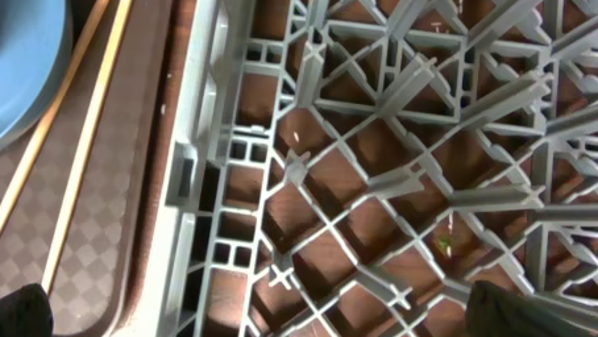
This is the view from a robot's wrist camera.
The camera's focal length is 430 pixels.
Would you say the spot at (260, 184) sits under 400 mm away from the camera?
yep
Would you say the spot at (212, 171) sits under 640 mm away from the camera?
yep
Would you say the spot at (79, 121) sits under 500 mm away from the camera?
yep
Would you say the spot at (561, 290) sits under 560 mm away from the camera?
yep
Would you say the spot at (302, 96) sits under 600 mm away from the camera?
yep
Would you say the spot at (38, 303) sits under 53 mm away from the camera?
nope
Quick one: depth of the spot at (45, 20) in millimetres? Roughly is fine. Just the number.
288
